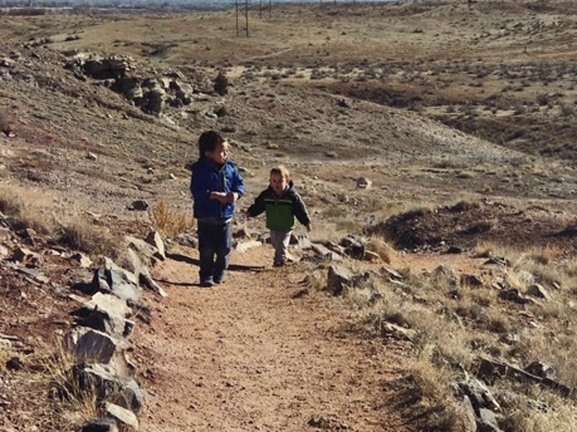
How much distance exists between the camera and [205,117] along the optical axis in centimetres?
3755

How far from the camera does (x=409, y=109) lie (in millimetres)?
51204

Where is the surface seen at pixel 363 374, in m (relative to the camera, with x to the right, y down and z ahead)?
(0.65, 1.37, 7.04)

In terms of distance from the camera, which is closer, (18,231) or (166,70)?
(18,231)

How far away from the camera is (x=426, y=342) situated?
25.9 ft

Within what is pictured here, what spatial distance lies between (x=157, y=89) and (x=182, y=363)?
30589 millimetres

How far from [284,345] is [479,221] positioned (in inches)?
464

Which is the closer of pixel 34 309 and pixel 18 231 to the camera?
pixel 34 309

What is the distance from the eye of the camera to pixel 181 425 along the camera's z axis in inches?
219

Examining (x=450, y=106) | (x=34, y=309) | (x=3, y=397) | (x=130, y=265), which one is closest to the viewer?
(x=3, y=397)

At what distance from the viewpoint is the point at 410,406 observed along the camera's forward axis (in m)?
6.31

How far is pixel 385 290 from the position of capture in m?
10.1

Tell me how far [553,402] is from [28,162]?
17225 millimetres

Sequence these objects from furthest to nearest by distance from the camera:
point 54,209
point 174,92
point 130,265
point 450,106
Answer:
point 450,106
point 174,92
point 54,209
point 130,265

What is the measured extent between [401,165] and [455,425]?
29.8 meters

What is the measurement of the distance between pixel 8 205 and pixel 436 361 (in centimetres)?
624

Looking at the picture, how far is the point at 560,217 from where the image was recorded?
61.6ft

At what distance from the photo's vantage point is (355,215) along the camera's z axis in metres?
22.9

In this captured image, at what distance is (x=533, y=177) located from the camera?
3303cm

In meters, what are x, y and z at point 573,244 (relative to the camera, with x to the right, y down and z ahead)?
(5.98, 0.59, 17.15)

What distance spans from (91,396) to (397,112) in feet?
131

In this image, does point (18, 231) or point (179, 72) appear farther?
point (179, 72)

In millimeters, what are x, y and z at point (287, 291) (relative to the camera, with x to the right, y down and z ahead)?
(-15, 931, 10011)
